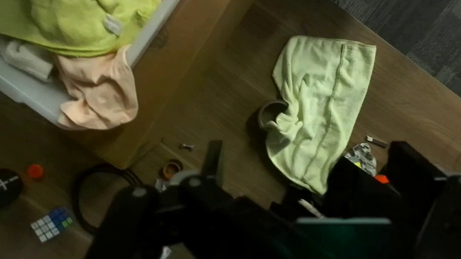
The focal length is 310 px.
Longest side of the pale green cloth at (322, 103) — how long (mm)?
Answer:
366
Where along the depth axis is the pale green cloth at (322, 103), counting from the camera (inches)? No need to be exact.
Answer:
31
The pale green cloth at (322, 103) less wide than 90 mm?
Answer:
No.
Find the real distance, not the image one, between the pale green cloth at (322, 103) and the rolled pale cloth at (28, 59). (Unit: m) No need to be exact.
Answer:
0.61
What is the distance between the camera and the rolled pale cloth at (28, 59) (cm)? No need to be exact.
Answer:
45
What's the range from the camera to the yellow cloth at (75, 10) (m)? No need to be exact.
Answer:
0.44
